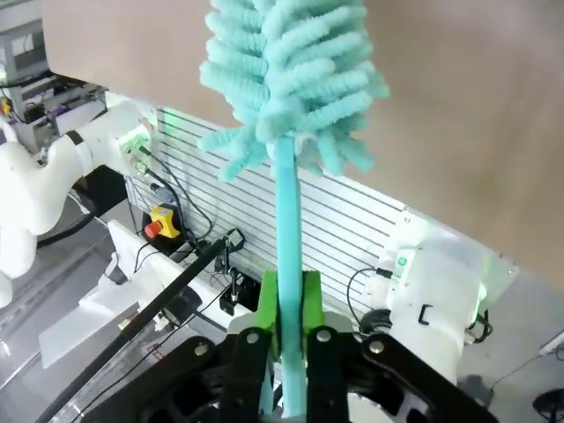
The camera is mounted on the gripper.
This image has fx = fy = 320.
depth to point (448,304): 38.9 centimeters
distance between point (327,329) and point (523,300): 166.3 centimeters
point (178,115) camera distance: 66.9 centimeters
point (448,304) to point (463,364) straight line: 175.8 centimeters
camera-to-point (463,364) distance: 164.1 centimeters
